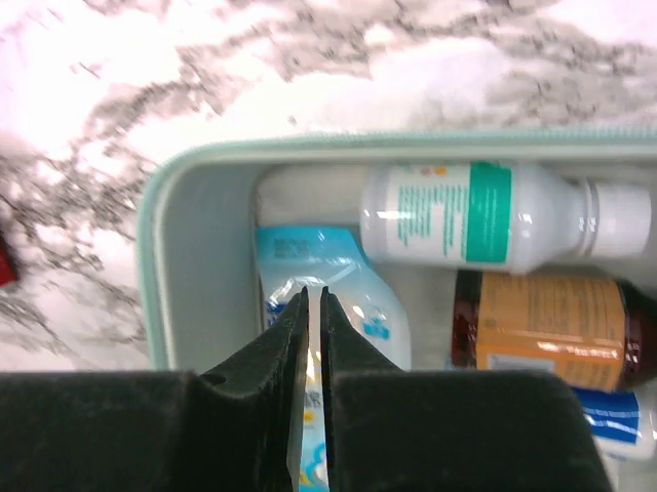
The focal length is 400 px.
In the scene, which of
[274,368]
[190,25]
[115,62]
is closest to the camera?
[274,368]

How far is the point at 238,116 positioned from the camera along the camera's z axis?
225 mm

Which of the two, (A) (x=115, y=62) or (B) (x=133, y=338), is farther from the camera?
(B) (x=133, y=338)

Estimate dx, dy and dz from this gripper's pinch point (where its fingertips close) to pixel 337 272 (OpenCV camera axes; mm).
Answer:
(9, -9, 35)

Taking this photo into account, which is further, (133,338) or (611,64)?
(133,338)

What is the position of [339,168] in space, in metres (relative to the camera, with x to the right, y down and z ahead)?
(0.004, -0.041, 0.210)

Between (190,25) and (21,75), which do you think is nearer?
(190,25)

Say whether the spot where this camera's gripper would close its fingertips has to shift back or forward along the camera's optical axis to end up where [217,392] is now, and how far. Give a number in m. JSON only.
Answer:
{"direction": "back", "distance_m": 0.108}

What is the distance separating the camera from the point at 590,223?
0.141 metres

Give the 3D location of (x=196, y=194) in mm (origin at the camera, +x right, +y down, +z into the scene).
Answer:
(-55, -22, 164)

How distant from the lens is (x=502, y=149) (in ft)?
0.360

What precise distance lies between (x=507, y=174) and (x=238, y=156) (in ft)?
0.314

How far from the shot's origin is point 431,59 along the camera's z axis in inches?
7.30

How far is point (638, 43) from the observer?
159 mm

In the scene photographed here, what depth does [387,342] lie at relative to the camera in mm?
190

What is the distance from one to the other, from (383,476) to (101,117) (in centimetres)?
29.4

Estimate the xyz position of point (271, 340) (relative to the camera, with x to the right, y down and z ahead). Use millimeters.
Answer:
(-15, 22, 98)

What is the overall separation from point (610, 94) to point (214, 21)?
197mm

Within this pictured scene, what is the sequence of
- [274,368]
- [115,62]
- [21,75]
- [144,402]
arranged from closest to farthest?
[144,402] < [274,368] < [115,62] < [21,75]

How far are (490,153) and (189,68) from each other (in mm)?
189

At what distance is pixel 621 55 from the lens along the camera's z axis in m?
0.161

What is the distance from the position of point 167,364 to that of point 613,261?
0.196 metres

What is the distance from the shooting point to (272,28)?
0.208 m

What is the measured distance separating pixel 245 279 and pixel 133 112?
0.428 ft

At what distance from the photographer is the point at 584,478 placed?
0.029m

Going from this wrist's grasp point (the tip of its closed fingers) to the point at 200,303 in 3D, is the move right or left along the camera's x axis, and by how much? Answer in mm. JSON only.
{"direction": "left", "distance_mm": 54}

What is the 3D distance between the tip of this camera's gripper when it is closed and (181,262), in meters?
0.062
